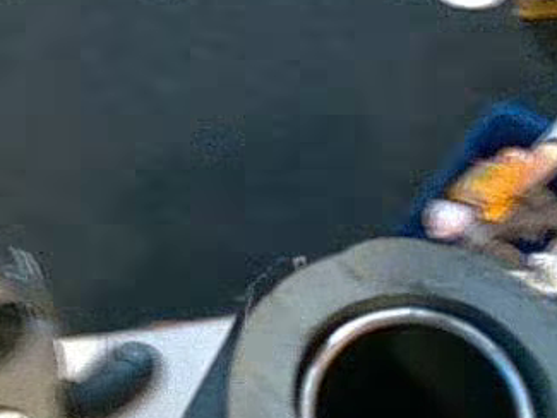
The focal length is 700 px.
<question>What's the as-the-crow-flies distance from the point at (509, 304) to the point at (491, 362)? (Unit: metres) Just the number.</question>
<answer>0.006</answer>
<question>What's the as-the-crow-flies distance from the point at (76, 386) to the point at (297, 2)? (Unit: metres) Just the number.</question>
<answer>0.632</answer>
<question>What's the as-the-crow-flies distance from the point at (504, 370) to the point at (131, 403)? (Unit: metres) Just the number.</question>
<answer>0.833</answer>
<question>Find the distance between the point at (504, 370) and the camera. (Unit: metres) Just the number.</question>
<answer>0.066</answer>
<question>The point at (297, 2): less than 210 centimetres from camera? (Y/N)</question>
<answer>Y</answer>
